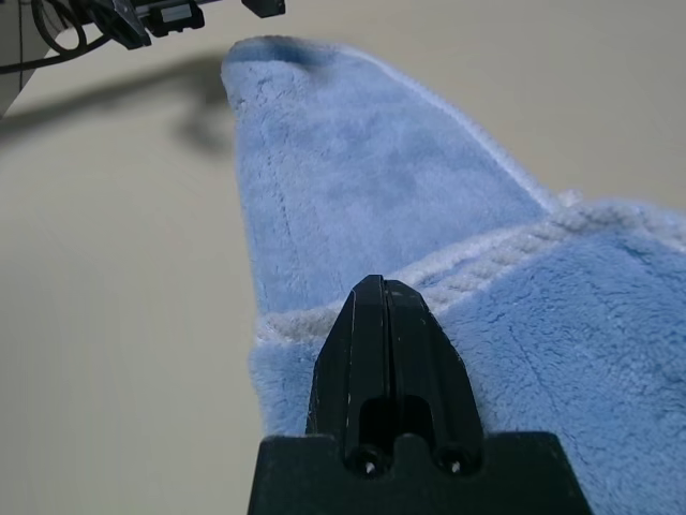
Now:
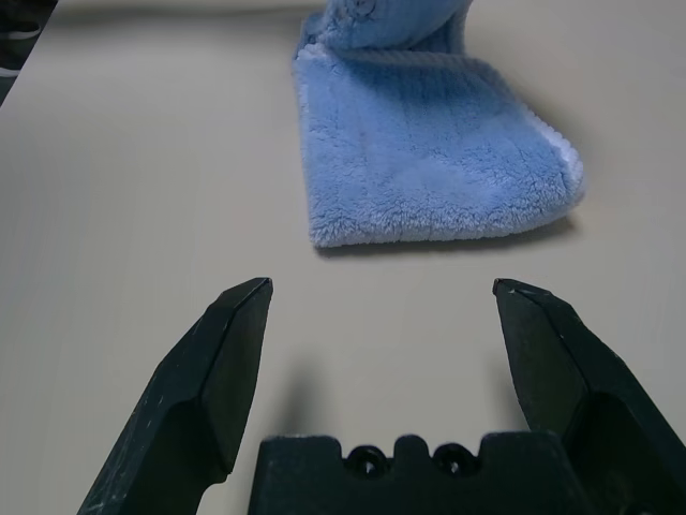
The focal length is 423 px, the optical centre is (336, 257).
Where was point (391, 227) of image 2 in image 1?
hidden
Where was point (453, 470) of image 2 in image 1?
on the gripper
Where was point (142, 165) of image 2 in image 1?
[34, 349]
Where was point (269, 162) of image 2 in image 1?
[201, 310]
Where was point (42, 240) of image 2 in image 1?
out of view
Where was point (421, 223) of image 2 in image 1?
hidden
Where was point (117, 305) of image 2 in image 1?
out of view
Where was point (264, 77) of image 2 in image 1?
[200, 186]
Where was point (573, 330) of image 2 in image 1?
on the gripper
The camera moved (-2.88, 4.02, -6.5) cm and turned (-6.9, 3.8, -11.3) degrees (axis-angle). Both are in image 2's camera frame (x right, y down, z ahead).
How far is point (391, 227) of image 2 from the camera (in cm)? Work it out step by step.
Match in image 1: hidden, so can't triangulate
Estimated depth ≈ 18.4 cm
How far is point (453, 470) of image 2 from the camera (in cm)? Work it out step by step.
Match in image 1: it moves with the camera, so can't triangulate
Estimated depth ≈ 6.4 cm
